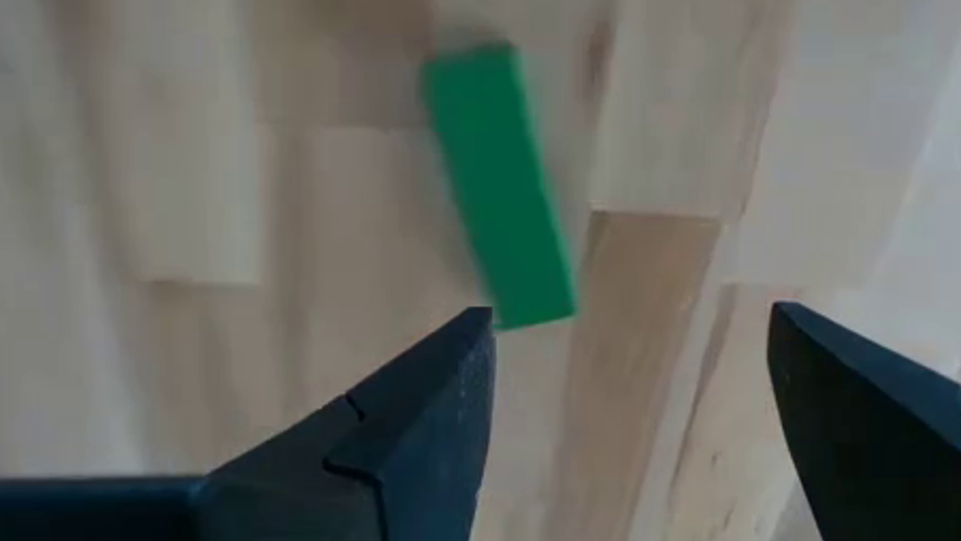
Input: Tell the distance of the fingers tips to the green block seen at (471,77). Give it in cm. Roughly is fine.
Output: Roughly 8 cm
